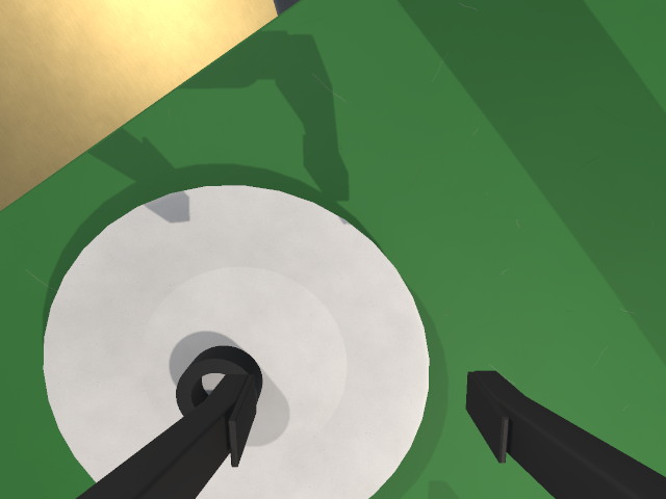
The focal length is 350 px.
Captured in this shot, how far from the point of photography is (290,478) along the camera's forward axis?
0.25 meters

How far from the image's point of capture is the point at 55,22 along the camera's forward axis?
0.88 meters

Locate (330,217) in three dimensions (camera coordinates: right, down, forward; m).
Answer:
(-0.002, -0.019, 0.207)

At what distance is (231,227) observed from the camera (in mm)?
214

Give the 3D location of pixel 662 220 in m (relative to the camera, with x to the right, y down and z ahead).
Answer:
(0.216, -0.019, 0.230)

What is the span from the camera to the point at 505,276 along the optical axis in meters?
0.23

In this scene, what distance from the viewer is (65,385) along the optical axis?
0.22 m

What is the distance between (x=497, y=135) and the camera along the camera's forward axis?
0.22 metres

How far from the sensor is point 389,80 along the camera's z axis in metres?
0.21

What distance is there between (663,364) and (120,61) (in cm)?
116.2

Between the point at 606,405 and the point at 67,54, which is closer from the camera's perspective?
the point at 606,405

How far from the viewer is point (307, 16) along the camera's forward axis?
20.8 cm

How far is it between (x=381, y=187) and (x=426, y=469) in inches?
8.17

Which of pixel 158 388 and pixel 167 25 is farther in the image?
pixel 167 25

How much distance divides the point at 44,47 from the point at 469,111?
114.5 centimetres

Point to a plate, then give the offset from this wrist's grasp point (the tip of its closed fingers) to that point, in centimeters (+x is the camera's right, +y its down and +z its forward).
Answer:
(259,304), offset (-5.9, -1.6, 10.3)

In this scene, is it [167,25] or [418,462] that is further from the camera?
[167,25]

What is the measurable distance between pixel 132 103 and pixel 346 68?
0.92 m
